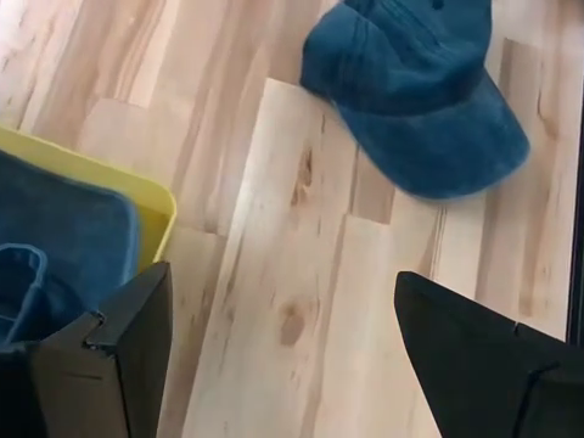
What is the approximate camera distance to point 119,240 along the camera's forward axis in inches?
10.24

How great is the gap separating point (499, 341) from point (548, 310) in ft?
1.17

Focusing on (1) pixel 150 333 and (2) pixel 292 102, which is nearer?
(1) pixel 150 333

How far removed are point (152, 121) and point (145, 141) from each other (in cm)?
1.9

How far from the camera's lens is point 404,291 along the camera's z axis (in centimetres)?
10.7

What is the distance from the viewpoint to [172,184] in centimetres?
31.3

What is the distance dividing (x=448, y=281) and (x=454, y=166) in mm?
101

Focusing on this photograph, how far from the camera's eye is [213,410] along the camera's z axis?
0.961ft

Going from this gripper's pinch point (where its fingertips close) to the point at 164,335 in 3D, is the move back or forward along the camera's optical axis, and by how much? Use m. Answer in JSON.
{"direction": "back", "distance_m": 0.022}

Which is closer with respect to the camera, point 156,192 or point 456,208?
point 156,192

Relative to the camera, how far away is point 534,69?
407mm

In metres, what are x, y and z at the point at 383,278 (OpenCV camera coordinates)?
(0.078, 0.050, 0.338)

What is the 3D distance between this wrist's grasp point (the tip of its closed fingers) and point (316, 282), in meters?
0.22

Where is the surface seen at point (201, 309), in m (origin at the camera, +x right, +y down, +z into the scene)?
(-0.071, 0.070, 0.303)

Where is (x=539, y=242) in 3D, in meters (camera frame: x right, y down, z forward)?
(0.232, 0.022, 0.375)

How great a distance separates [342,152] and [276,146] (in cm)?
5.9

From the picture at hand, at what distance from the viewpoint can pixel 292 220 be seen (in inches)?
12.96

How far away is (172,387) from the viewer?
0.29 meters

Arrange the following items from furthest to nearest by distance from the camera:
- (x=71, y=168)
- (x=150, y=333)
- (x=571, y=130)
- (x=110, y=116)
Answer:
(x=571, y=130) > (x=110, y=116) > (x=71, y=168) > (x=150, y=333)

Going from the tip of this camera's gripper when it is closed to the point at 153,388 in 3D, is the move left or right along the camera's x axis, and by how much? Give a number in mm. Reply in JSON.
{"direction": "left", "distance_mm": 35}

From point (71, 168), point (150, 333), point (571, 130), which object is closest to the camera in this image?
point (150, 333)

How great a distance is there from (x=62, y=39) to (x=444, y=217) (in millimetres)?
359

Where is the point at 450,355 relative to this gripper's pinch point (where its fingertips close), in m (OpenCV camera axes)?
(0.029, 0.010, -0.023)

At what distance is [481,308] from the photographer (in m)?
0.09

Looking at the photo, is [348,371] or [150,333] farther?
[348,371]

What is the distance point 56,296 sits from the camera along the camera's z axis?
0.23 m

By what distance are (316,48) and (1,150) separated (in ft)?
0.78
